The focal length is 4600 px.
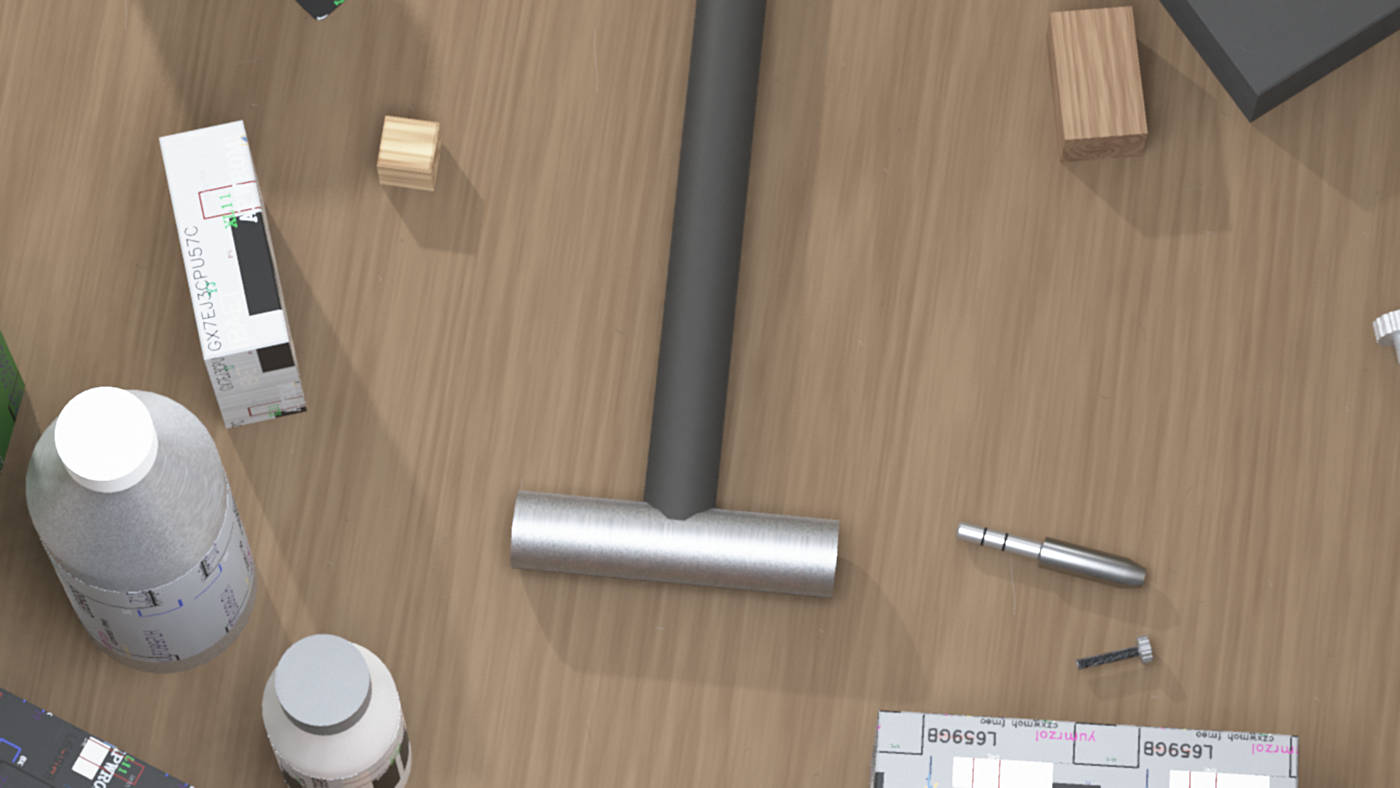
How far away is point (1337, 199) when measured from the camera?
5.321ft

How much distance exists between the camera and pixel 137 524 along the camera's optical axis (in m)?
1.440

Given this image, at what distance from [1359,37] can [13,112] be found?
477mm

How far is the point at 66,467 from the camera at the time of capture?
1.418 metres

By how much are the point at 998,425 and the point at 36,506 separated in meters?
0.344

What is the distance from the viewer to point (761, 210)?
1.620 meters

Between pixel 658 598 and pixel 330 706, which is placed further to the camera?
pixel 658 598

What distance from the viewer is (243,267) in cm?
153.3

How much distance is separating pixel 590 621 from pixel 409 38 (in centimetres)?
22.6

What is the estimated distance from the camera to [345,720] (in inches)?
57.28

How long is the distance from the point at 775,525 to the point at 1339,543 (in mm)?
196

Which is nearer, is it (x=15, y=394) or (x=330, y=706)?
(x=330, y=706)

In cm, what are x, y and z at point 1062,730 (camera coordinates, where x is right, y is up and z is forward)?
(11.7, -10.9, 148.4)

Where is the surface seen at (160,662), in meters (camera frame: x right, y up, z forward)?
(-0.182, -0.091, 1.554)

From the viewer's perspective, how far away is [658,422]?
61.99 inches

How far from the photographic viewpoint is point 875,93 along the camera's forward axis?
1.634 meters
